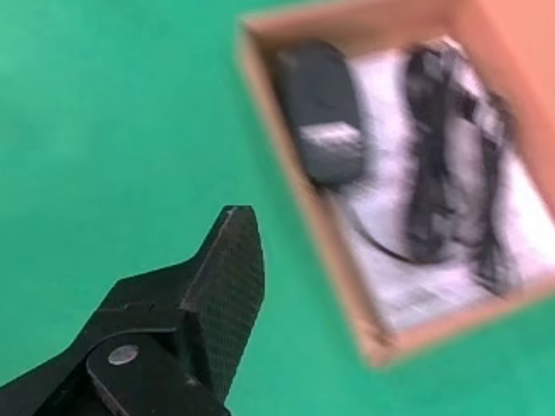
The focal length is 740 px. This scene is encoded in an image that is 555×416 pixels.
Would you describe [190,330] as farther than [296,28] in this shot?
No

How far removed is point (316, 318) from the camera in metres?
0.476

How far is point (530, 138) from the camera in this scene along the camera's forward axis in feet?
1.654

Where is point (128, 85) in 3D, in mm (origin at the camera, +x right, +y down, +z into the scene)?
(-96, -83, 530)

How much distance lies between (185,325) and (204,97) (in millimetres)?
428

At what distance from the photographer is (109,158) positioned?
0.507m

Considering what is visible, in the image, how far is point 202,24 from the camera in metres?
0.556

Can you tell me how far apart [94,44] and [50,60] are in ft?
0.097

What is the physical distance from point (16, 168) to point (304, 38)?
20.2 cm

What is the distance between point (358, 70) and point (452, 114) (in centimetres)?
7.7

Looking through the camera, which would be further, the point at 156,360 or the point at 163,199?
the point at 163,199

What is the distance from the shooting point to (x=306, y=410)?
1.487ft

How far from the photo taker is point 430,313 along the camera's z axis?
47.6 cm

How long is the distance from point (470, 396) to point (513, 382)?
31 mm

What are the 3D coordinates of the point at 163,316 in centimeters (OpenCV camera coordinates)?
(-1.6, 1.6, 11.6)

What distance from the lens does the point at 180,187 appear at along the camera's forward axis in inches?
19.77

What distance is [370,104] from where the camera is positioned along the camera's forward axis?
0.536 meters

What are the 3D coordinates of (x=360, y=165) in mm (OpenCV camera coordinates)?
(57, -29, 498)

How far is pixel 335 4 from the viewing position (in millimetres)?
514

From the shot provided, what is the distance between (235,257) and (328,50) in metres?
0.399

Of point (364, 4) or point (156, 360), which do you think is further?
point (364, 4)
